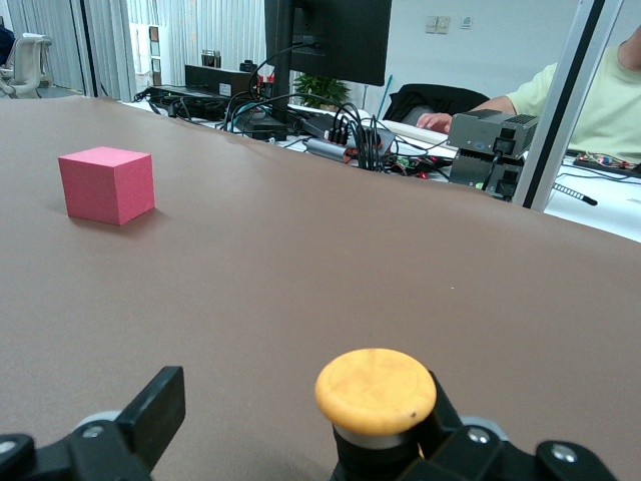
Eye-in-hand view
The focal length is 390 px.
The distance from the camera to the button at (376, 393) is 122 millimeters.
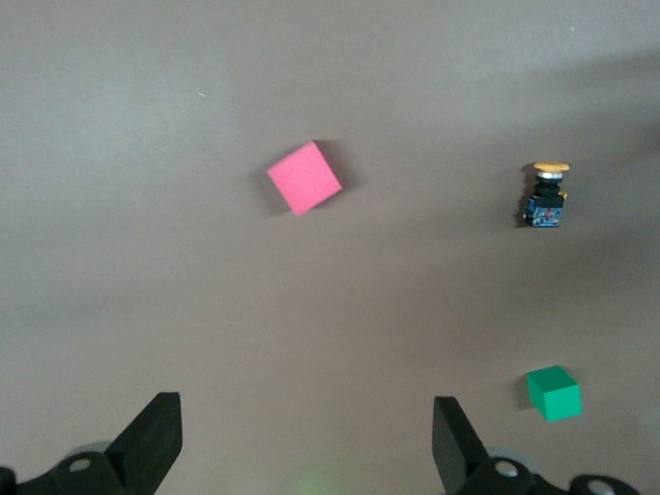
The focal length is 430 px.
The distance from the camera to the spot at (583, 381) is 621 millimeters.
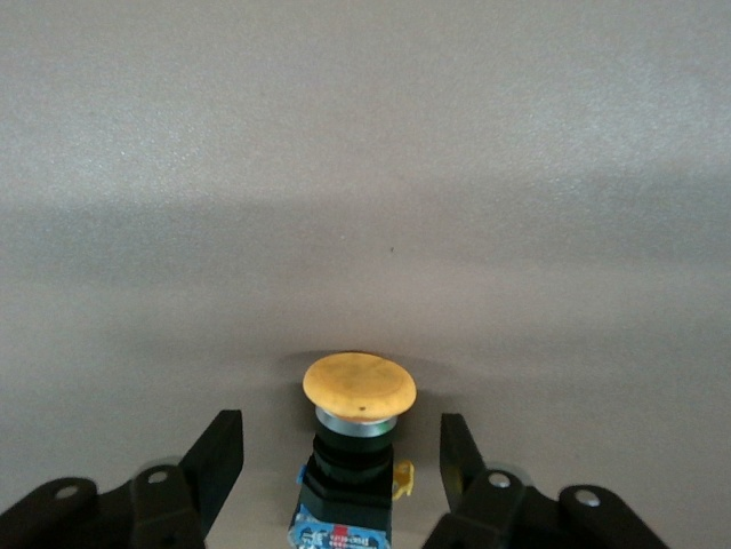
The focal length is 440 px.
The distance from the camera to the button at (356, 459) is 150 millimeters.
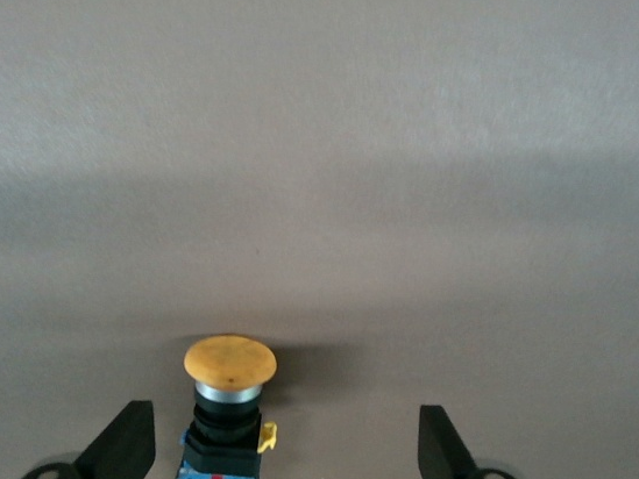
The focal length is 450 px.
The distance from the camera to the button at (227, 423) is 188 millimeters.
